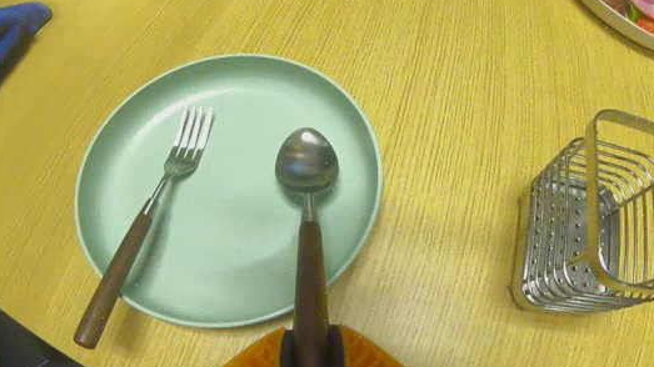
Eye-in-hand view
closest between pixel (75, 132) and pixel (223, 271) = Pixel (223, 271)
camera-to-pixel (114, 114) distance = 0.270 m
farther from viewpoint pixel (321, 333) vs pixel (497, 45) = Pixel (497, 45)
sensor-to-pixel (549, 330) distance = 0.218 m
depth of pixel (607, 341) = 0.208 m
